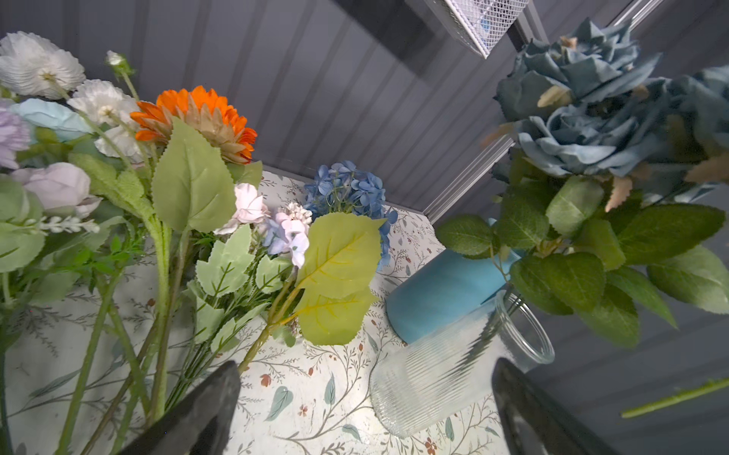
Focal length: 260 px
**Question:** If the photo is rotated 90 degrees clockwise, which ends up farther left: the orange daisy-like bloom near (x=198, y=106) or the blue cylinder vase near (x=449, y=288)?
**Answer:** the blue cylinder vase

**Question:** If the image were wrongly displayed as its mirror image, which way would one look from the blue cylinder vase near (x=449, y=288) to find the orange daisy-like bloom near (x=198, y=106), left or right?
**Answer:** right

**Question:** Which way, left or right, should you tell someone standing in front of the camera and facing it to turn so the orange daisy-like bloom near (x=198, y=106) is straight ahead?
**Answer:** right

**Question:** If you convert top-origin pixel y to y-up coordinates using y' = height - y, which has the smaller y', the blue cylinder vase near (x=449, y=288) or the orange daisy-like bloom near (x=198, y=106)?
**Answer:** the blue cylinder vase

